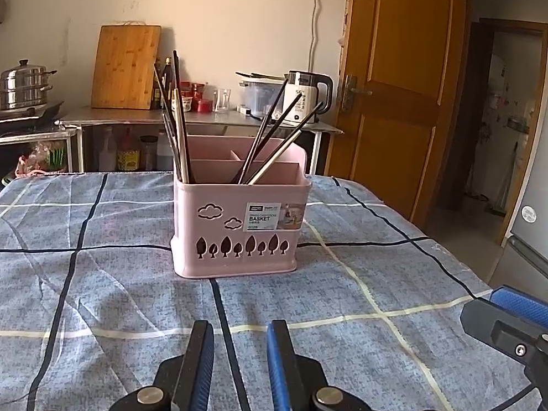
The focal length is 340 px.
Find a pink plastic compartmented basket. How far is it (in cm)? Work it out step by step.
Location: (230, 230)
Opposite edges: (174, 205), (304, 212)
Span in the image = sqrt((304 - 174)**2 + (212 - 205)**2) = 130 px
Physical span ~ 14.4 cm
Distance = focal length * physical span / span in the image = 340 * 14.4 / 130 = 37.7 cm
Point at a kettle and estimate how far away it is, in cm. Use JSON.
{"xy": [301, 83], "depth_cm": 130.6}
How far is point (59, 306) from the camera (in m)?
0.30
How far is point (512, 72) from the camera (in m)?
2.40
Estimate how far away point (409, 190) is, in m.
1.80
